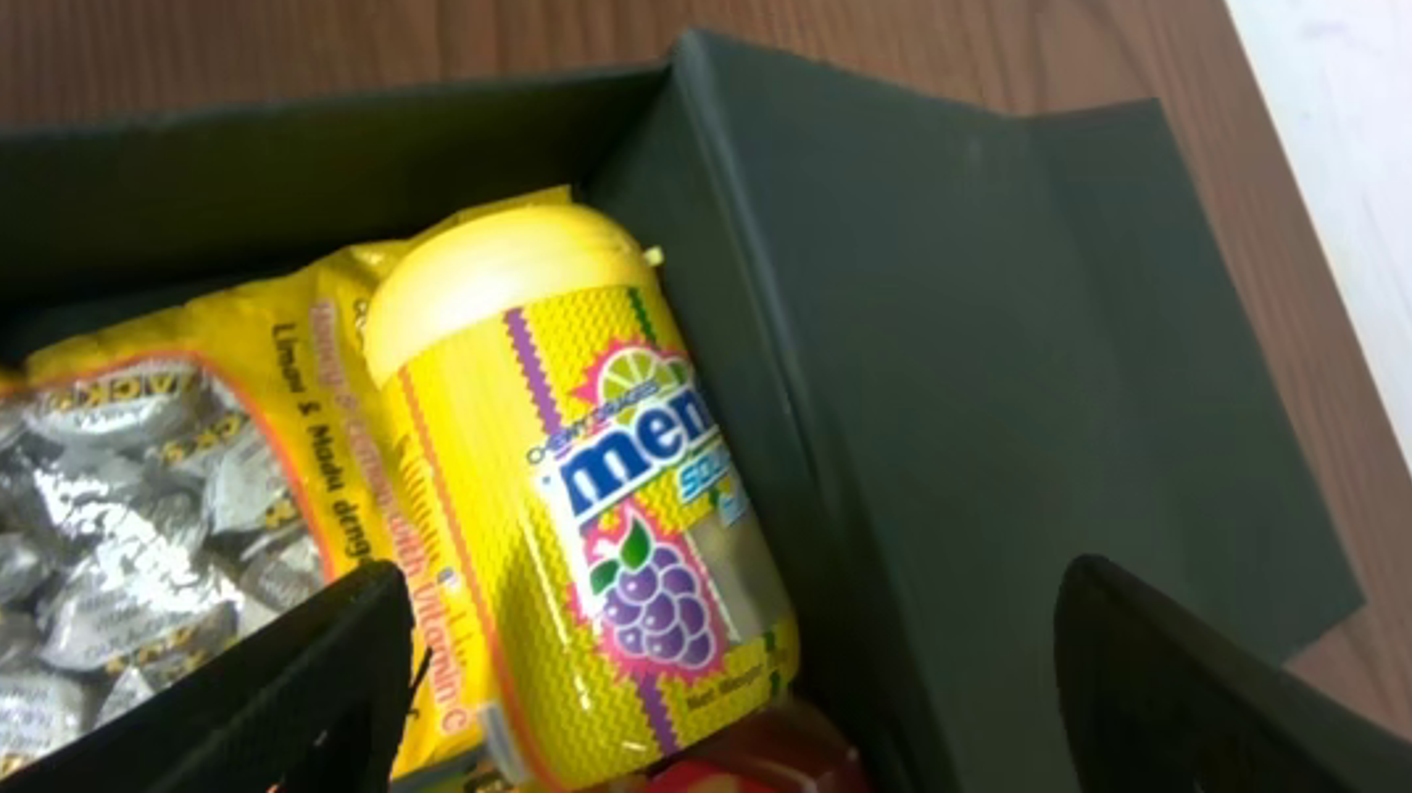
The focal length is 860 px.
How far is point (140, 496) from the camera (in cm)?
14.3
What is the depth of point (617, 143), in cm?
17.5
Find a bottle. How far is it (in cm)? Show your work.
Location: (575, 501)
Endpoints: (424, 546), (718, 430)
Span in the image = √((718 - 424)² + (546 - 430)²) = 316 px
True span ≈ 5.4 cm
Distance = focal length × true span / span in the image = 860 × 5.4 / 316 = 14.7 cm
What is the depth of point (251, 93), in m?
0.20
